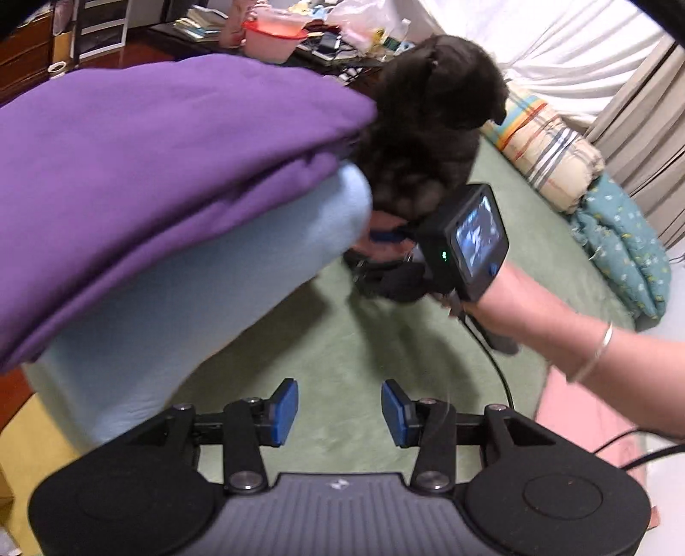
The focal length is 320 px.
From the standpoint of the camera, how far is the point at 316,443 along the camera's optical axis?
0.846 ft

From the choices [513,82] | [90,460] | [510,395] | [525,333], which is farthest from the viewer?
[513,82]

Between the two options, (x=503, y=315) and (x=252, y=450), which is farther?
(x=503, y=315)

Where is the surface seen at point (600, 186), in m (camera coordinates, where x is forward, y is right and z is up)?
(0.995, 1.173, 0.567)

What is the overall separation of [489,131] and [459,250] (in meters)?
1.156

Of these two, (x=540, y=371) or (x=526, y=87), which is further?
(x=526, y=87)

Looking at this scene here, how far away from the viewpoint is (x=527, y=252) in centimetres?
64.1

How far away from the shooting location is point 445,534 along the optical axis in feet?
0.147

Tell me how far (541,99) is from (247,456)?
153.5 centimetres

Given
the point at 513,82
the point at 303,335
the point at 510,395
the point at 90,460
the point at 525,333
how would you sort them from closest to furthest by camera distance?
the point at 90,460 < the point at 525,333 < the point at 303,335 < the point at 510,395 < the point at 513,82

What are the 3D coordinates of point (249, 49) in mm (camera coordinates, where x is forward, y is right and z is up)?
(539, -213, 617)

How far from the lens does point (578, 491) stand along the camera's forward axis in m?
0.046

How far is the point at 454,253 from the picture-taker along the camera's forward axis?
0.639 feet

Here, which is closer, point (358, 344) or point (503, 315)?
point (503, 315)

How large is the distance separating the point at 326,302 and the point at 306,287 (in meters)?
0.025

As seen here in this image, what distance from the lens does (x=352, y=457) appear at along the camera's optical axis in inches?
10.37

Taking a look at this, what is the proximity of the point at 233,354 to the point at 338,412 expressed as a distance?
10.7 cm

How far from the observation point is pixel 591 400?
485 mm

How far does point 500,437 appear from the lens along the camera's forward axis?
0.077m

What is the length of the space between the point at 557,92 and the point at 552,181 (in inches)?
25.53

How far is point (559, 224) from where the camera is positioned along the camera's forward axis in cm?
94.7

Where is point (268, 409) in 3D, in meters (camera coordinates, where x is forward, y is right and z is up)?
(0.105, -0.025, -0.034)

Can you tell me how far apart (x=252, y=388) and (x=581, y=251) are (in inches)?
49.75
